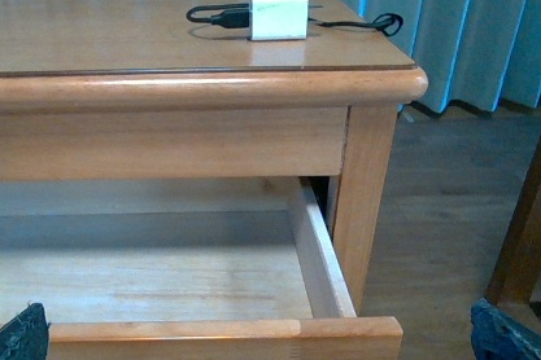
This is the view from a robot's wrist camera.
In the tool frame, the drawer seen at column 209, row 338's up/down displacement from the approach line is 5 inches down.
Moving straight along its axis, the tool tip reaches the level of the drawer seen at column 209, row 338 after 5 inches.
